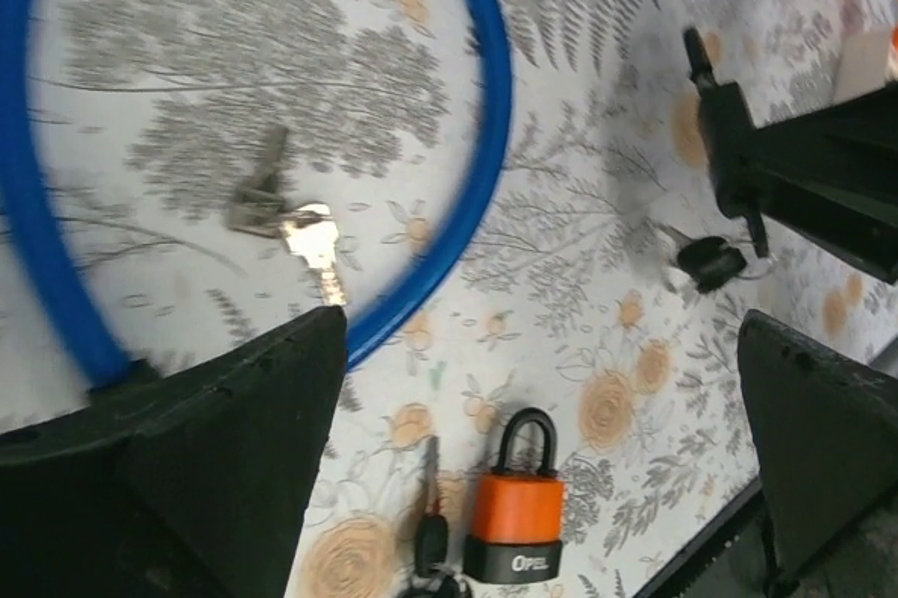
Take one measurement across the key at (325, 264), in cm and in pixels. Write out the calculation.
Real size ≈ 4.0 cm
Opposite edges: (298, 208), (345, 303)
Size in the image = √((345 − 298)² + (303 − 208)²) = 106 px
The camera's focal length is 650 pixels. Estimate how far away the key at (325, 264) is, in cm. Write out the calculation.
Distance from the camera = focal length × real size ÷ size in the image = 650 × 4.0 ÷ 106 = 24.5 cm
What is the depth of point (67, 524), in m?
0.064
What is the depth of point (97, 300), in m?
0.196
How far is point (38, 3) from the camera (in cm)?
18.3
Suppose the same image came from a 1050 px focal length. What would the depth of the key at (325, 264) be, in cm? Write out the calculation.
Distance from the camera = focal length × real size ÷ size in the image = 1050 × 4.0 ÷ 106 = 39.6 cm
